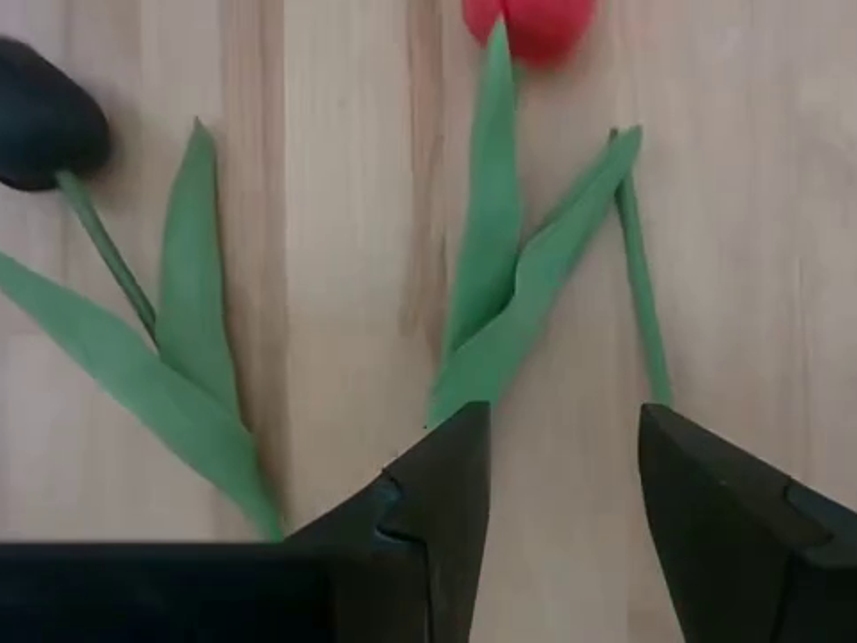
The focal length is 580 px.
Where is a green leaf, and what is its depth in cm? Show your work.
Location: (197, 427)
Edge pixels: (6, 255), (264, 489)
Apparent span = sqrt((264 - 6)^2 + (489 - 255)^2) = 348 px
True span ≈ 8.9 cm
Depth = focal length * true span / apparent span = 580 * 8.9 / 348 = 14.8 cm
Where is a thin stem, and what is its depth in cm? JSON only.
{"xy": [625, 193], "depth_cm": 15.2}
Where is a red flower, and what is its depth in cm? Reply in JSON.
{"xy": [545, 24], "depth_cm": 13.6}
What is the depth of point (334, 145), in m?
0.166
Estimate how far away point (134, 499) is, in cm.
17.1
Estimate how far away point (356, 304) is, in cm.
16.3
